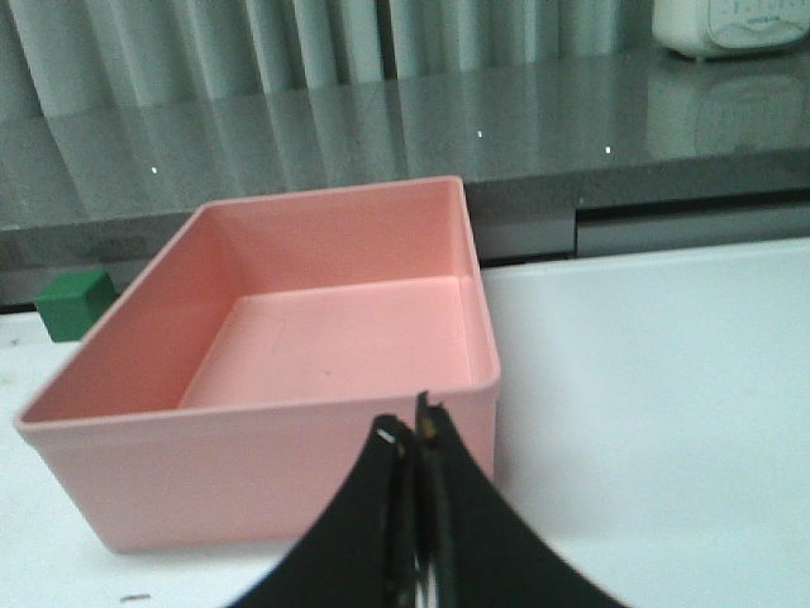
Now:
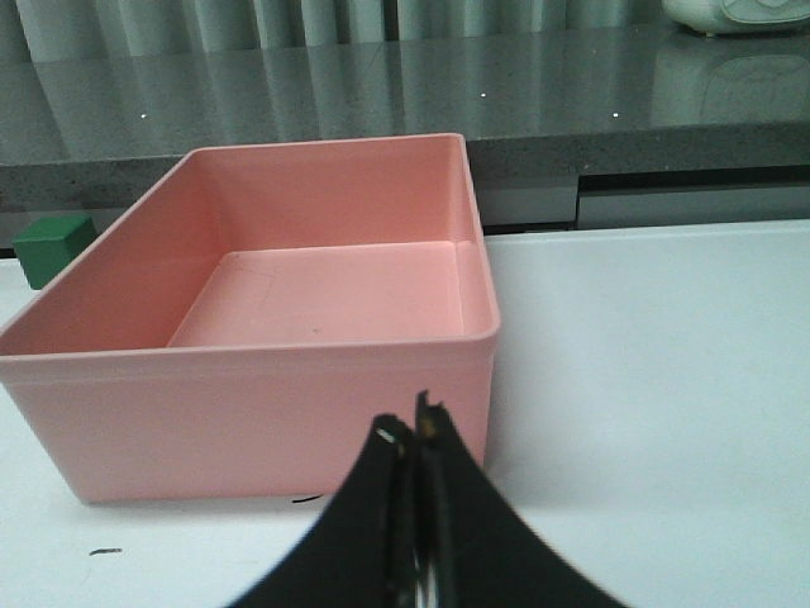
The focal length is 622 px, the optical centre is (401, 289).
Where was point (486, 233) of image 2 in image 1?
[487, 269]
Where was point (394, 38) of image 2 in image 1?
[392, 76]
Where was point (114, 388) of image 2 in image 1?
[139, 447]
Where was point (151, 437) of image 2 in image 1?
[174, 491]
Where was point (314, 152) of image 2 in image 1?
[319, 200]
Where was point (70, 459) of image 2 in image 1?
[98, 515]
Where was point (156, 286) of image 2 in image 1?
[173, 339]
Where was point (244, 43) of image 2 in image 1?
[247, 87]
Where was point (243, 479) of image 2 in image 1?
[263, 527]
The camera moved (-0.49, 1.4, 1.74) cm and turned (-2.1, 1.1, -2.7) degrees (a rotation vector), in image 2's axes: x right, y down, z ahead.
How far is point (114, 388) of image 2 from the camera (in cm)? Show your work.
Same point in image 1: (139, 447)
Lens distortion: small
Corrected for the turn = (139, 447) rotated by (2.1, -1.1, 2.7) degrees = (120, 411)
Shift in y = 411 - 388 = 23 px
Pixels from centre = 411 - 289 = 122 px
Depth = (focal length × move down - pixels from centre × move ahead) / shift = (622 × 1.4 - 122 × 1.74) / 23 = (870.8 - 212.28) / 23 = 658.52 / 23 = 28.6 cm
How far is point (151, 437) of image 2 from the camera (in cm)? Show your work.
Same point in image 1: (174, 491)
Lens distortion: small
Corrected for the turn = (174, 491) rotated by (2.1, -1.1, 2.7) degrees = (154, 456)
Shift in y = 456 - 437 = 19 px
Pixels from centre = 456 - 289 = 167 px
Depth = (focal length × move down - pixels from centre × move ahead) / shift = (622 × 1.4 - 167 × 1.74) / 19 = (870.8 - 290.58) / 19 = 580.22 / 19 = 30.5 cm
